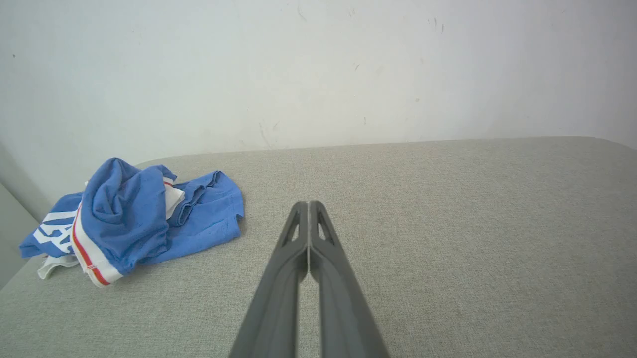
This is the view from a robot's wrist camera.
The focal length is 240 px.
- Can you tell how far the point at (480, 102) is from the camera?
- Depth: 61.7 centimetres.
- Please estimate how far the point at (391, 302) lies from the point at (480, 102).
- Approximately 60.6 centimetres.
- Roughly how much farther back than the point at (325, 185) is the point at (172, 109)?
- By about 23.8 centimetres.
